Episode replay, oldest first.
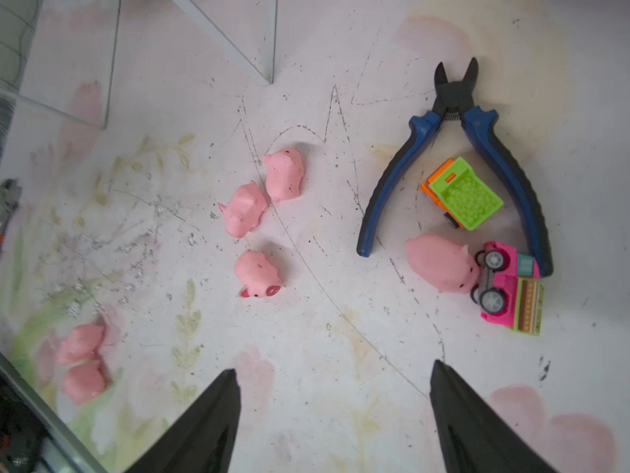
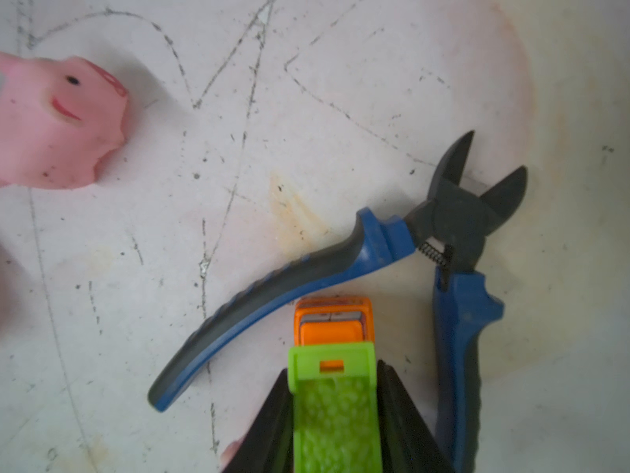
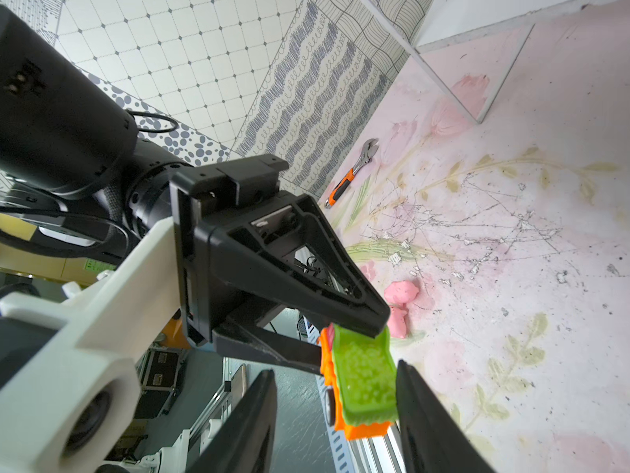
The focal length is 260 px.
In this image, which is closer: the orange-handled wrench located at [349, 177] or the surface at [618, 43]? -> The surface at [618, 43]
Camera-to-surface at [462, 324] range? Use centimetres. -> Approximately 32.3 cm
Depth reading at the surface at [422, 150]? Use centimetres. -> Approximately 47.4 cm
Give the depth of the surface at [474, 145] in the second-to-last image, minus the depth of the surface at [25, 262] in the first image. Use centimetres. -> -35.8 cm
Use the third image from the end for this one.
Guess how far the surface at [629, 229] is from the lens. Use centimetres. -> Approximately 14.4 cm
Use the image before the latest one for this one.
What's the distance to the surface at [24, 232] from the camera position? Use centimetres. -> Approximately 12.0 cm
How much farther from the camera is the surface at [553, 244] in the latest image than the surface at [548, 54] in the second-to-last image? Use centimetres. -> 17.1 cm
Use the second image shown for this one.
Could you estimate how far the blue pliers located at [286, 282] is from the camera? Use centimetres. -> Approximately 9.1 cm
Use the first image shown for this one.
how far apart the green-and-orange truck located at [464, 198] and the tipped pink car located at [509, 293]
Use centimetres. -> Approximately 5.8 cm
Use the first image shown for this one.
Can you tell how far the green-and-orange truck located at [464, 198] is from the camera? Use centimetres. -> Approximately 15.9 cm
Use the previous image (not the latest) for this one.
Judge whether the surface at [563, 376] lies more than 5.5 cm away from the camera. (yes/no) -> Yes
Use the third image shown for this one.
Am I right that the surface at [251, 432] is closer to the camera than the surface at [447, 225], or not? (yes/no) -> Yes
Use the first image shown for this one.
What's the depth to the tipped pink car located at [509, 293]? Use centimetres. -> Approximately 14.7 cm
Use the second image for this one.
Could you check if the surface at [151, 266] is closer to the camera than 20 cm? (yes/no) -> Yes
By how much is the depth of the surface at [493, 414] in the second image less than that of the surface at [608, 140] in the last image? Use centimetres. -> 14.6 cm
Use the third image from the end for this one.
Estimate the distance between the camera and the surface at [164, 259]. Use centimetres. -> Approximately 31.8 cm
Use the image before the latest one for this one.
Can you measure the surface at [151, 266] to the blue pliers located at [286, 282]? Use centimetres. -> Approximately 6.4 cm
